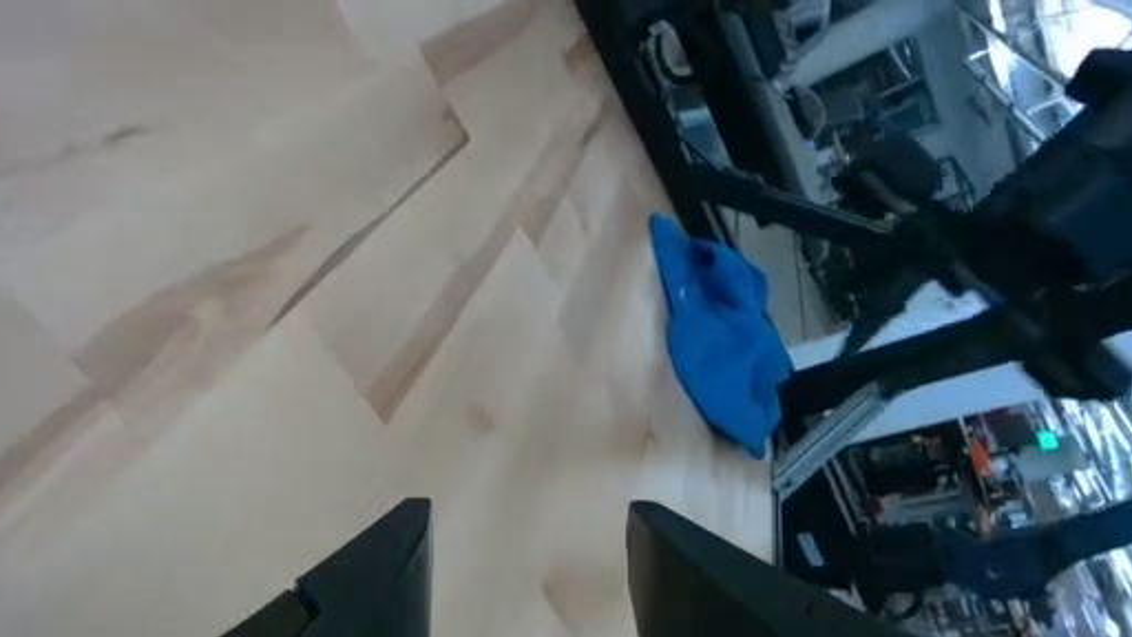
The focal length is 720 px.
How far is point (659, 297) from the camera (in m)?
0.466
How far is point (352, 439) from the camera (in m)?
0.196
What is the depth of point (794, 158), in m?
0.829
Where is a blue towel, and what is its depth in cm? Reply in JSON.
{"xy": [732, 366], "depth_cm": 46.8}
